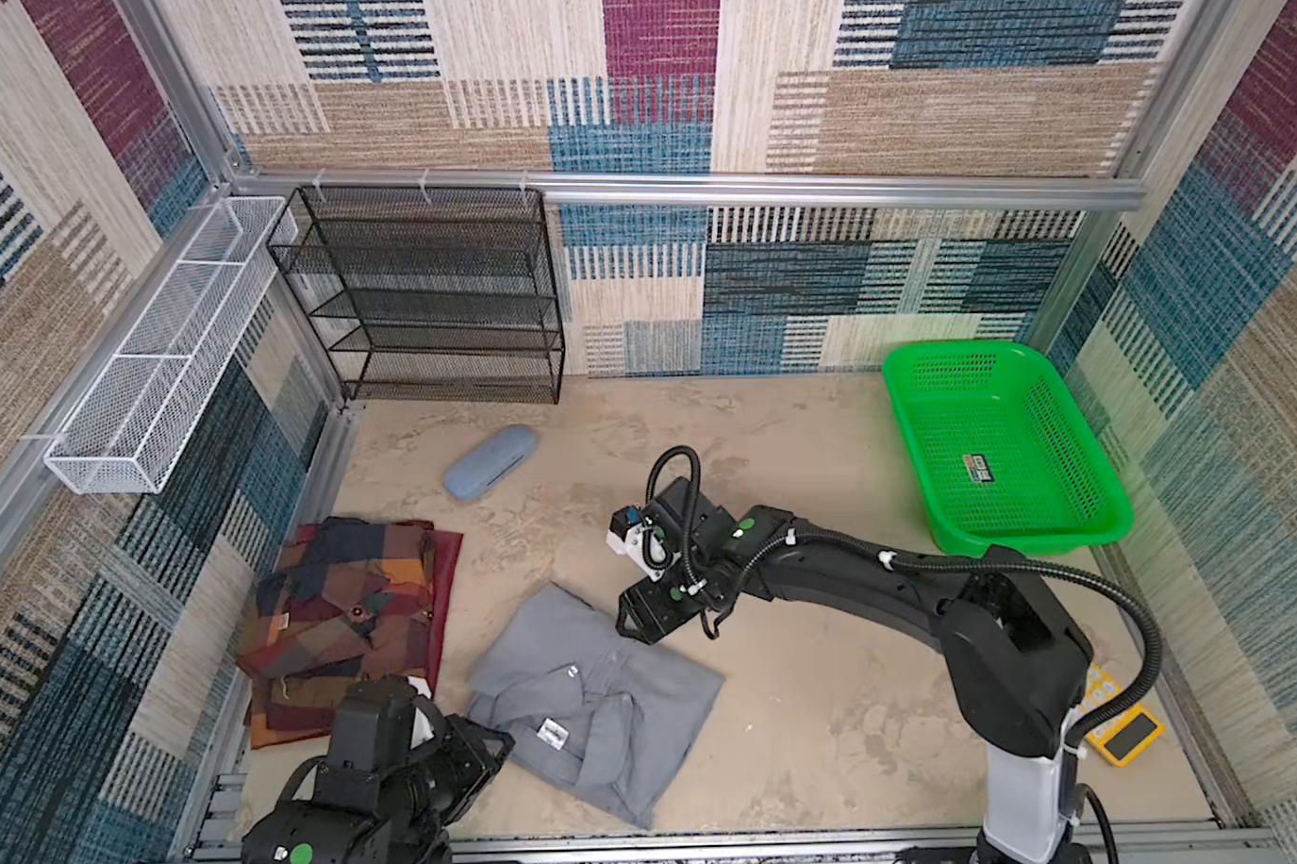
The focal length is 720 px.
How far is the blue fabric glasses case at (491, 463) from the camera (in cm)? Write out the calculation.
Physical size ≈ 17.6 cm
Edge pixels: (449, 498), (533, 428)
Size in the image = √((533 − 449)² + (498 − 428)²) = 109 px
Depth = focal length × physical size / size in the image = 720 × 17.6 / 109 = 116.3 cm
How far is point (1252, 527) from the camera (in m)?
0.800
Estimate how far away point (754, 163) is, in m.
0.979
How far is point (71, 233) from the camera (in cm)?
70.7
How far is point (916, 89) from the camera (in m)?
0.900
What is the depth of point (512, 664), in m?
0.881
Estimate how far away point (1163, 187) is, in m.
0.920
